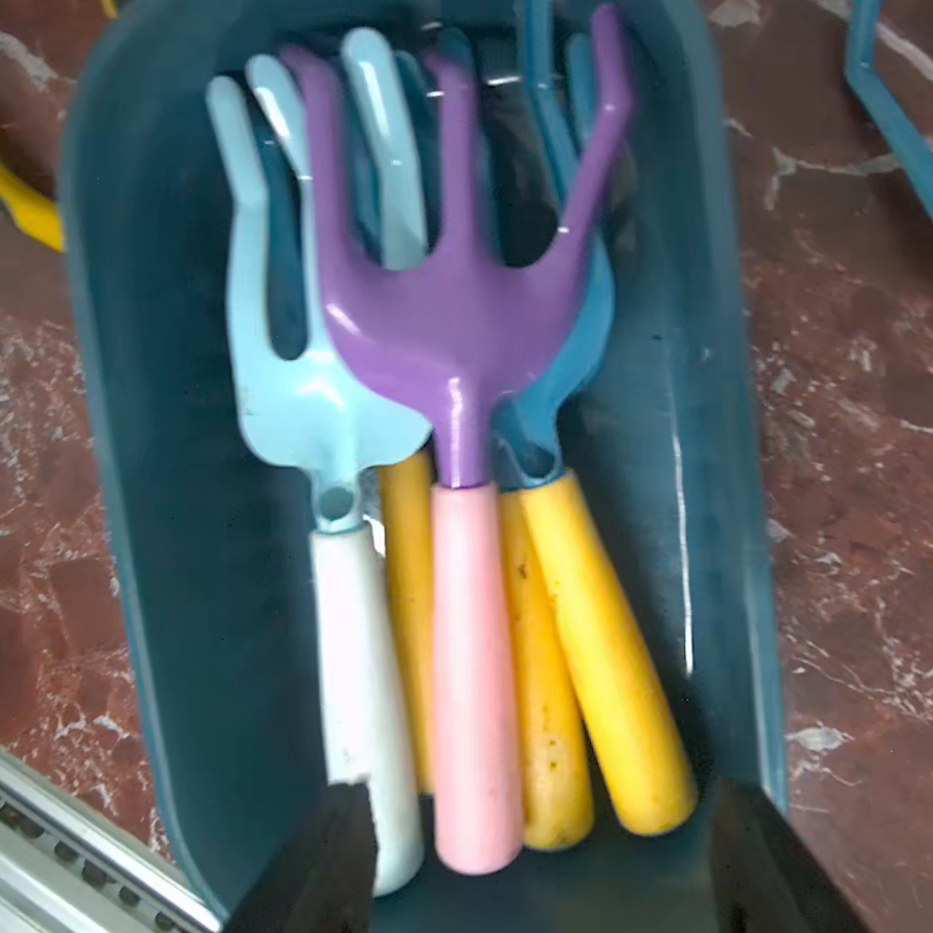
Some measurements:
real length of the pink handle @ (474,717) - 99 mm
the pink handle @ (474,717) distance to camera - 194 mm
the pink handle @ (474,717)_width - 22 mm
